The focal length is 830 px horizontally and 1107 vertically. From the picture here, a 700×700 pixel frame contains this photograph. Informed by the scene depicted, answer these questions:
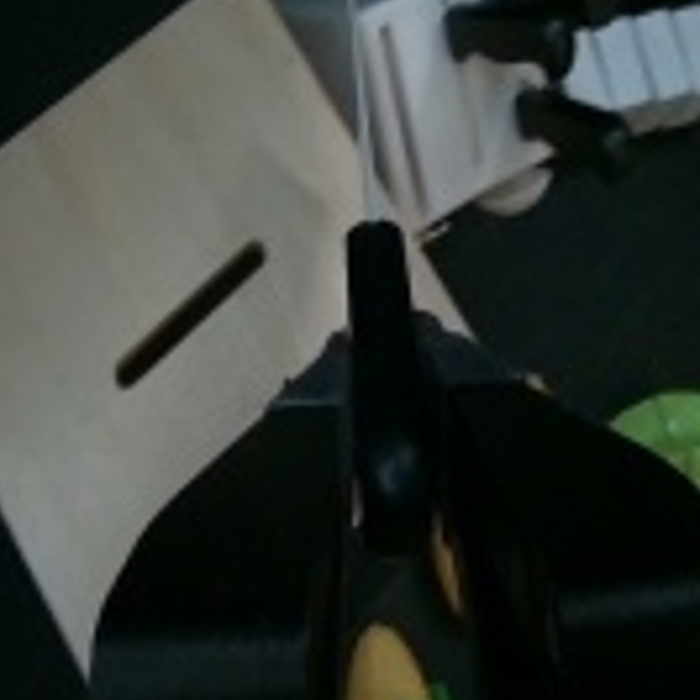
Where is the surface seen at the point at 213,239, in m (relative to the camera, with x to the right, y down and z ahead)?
(-0.046, -0.028, 0.278)

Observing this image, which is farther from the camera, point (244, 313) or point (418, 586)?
point (418, 586)

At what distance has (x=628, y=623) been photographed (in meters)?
0.07

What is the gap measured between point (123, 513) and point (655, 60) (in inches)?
11.83

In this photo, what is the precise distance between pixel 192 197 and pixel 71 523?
0.285 feet

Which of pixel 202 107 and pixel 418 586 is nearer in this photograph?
pixel 202 107

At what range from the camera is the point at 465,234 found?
40.8cm

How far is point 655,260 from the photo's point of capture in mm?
421

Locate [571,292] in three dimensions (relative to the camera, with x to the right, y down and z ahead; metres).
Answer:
(0.111, -0.022, 0.411)

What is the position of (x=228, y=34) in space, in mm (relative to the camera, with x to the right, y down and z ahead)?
(-43, -85, 291)

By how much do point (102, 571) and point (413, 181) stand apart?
139 millimetres

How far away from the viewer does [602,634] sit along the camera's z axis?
0.239 ft

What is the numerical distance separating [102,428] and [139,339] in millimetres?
24

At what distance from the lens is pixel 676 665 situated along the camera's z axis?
73 mm

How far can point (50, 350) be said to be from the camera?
26.5cm

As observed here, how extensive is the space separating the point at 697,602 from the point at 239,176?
0.751 feet

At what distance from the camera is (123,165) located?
0.28m

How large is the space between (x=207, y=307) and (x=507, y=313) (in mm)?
175

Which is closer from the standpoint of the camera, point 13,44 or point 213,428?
point 213,428

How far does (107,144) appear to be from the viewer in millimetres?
277

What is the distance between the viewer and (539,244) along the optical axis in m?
0.41
